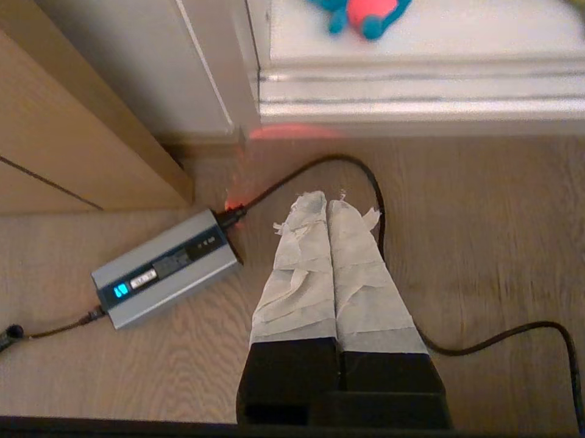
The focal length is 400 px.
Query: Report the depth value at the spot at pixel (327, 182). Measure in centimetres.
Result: Approx. 70.7 cm.
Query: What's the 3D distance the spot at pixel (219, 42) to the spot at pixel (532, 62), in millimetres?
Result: Approx. 531 mm.
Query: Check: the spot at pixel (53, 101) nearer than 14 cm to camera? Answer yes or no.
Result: No.
